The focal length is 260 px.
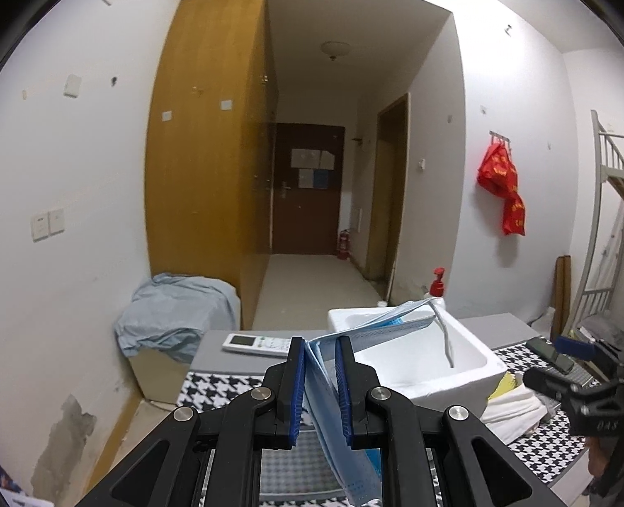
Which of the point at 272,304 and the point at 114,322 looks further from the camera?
the point at 272,304

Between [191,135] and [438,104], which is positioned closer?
[191,135]

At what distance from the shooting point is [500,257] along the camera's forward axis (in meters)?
1.422

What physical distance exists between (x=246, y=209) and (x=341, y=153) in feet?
8.411

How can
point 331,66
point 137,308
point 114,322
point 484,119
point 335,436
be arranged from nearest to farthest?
point 335,436, point 114,322, point 137,308, point 484,119, point 331,66

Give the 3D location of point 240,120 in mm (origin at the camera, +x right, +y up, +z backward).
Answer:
(-380, 719, -1195)

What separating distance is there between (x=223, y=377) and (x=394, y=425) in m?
0.426

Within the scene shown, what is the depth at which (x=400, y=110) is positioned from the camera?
2078mm

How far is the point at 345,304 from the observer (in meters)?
2.424

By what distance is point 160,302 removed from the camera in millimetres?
1115

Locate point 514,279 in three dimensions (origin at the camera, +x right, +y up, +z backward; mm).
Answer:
(1539, -157, -1486)

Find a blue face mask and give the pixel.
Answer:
[335,418]

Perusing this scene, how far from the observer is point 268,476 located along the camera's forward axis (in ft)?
0.722

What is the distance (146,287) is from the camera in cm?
122.1

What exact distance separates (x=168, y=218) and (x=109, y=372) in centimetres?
89.1

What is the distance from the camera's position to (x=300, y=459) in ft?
0.819

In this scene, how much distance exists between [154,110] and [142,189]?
1.587 feet

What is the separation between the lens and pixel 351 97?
3.454 metres
